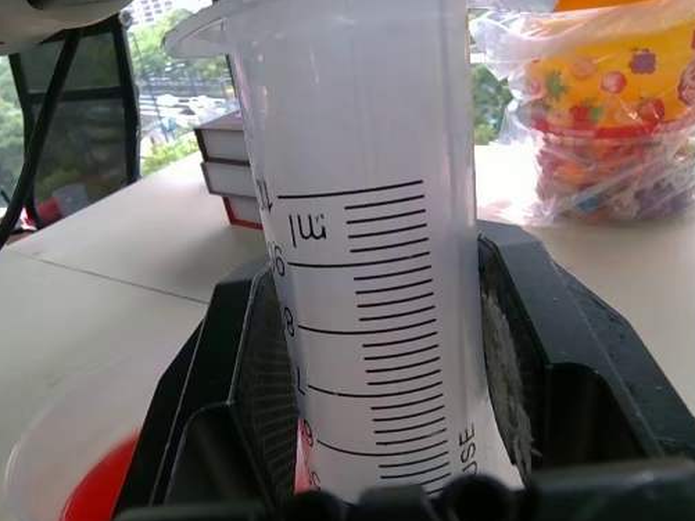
range to the spot at pixel [308, 287]: 8 cm
lens-to-spot at pixel [282, 146] distance: 8 cm
depth reading for the spot at pixel [279, 347]: 9 cm
the spot at pixel [279, 347] → the spot at pixel [282, 146] length: 3 cm
